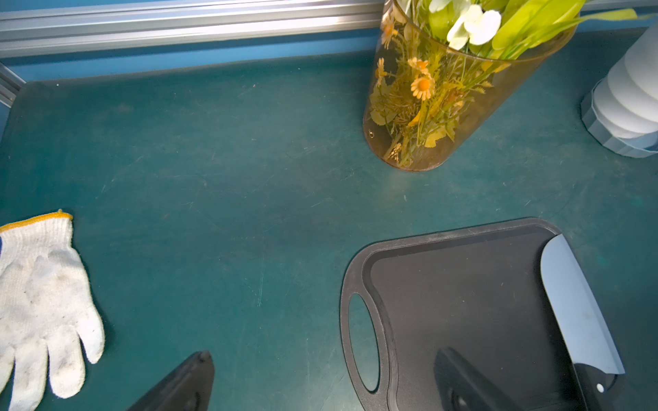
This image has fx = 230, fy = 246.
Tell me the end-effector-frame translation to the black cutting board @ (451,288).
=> 15.2 centimetres right, 11.0 centimetres down, 15.0 centimetres forward
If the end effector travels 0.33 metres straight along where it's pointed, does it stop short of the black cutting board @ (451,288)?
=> No
